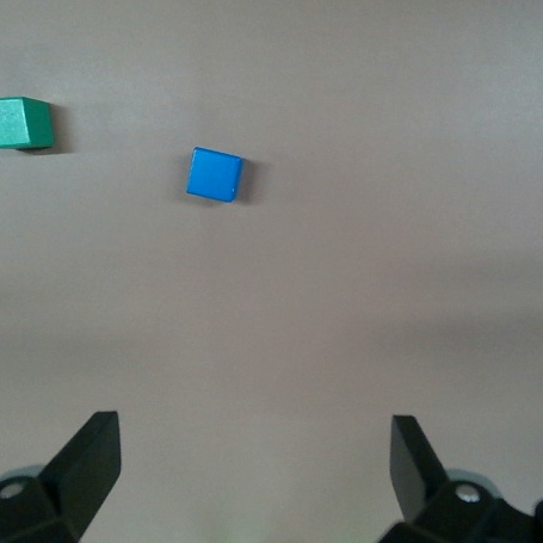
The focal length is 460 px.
### What width must the gripper clear to close on the blue cube near <215, 176> in cm? Just the number.
5.6

### In this picture, how far from the camera is the blue cube near <215, 176> in cm? Just the number.
49.3

